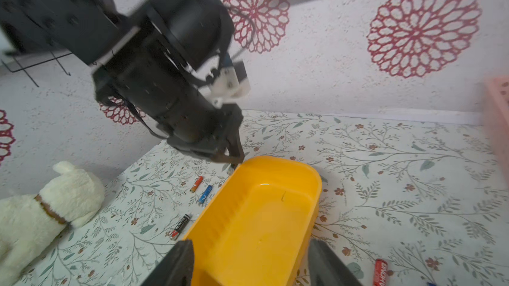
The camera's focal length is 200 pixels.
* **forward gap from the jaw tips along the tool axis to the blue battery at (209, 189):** 305 mm.
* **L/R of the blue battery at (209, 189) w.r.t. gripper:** Left.
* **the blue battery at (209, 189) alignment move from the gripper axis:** Left: 97 mm and down: 218 mm.
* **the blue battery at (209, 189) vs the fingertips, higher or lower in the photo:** Higher.
